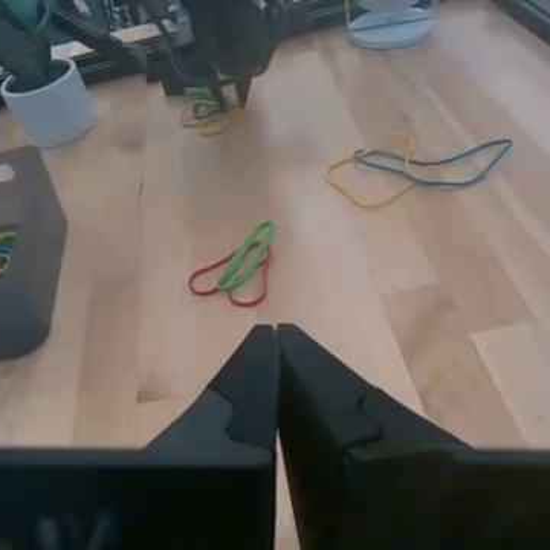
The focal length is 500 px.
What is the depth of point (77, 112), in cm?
61.4
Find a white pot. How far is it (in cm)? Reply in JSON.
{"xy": [52, 109], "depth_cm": 59.2}
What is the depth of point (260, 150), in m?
0.532
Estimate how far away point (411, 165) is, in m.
0.466
